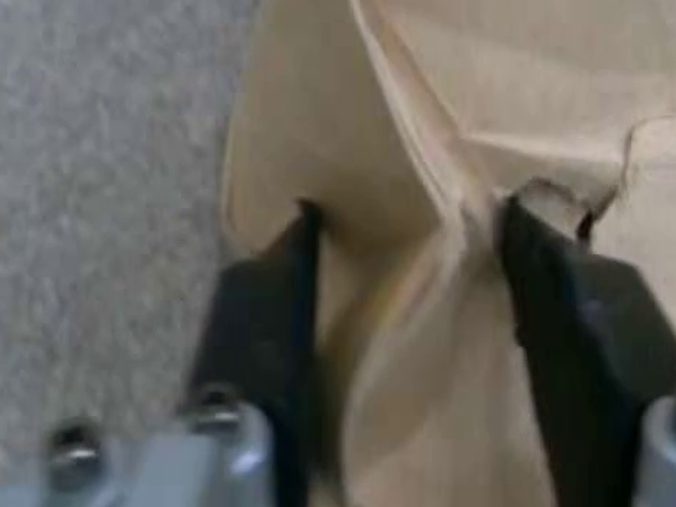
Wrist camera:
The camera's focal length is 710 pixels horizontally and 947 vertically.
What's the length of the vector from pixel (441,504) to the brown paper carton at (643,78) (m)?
0.092 meters

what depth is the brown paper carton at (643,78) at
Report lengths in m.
0.168 meters

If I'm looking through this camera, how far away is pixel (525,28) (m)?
0.161 meters

